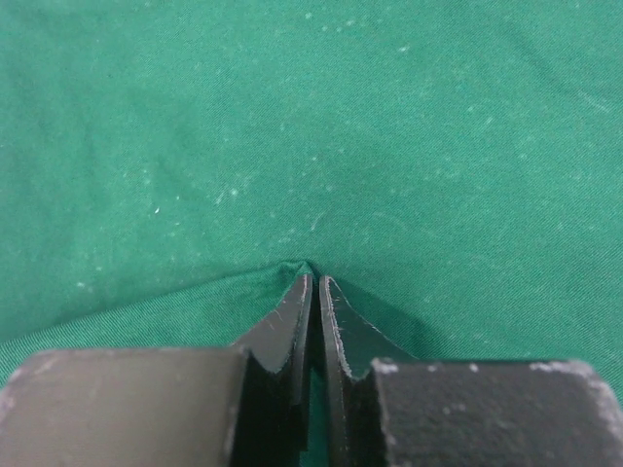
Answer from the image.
distance camera the spot at pixel column 557, row 84
1) 93 mm
2) 196 mm
3) 135 mm
4) 64 mm
3)
Find the distance between the spot at pixel column 534, row 113 and the camera.
1) 72 mm
2) 136 mm
2)
I need the actual distance from the spot at pixel column 56, row 233 to the spot at pixel column 534, row 113, not the on-screen one.
1) 208 mm
2) 354 mm
3) 122 mm
4) 602 mm
1)
Between the spot at pixel column 343, row 97 and the spot at pixel column 441, row 172, what's the distance?
1) 161 mm
2) 88 mm
3) 26 mm
4) 48 mm
4)
